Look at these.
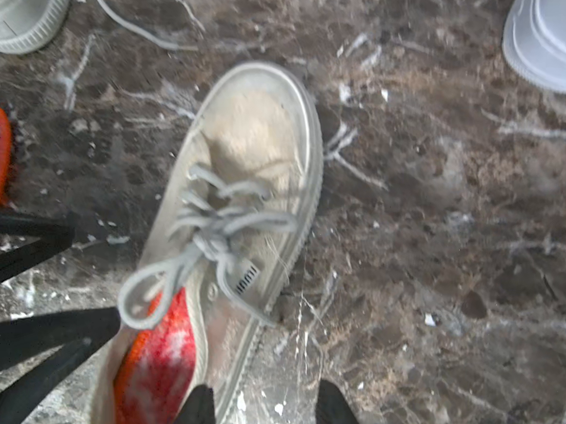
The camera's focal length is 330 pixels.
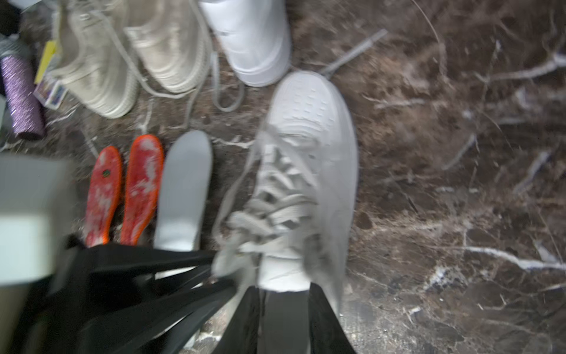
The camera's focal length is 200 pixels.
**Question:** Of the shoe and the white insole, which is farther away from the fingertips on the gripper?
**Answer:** the white insole

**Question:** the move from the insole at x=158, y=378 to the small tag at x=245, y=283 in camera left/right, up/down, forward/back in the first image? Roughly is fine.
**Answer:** 5 cm to the right / 6 cm up / 1 cm back

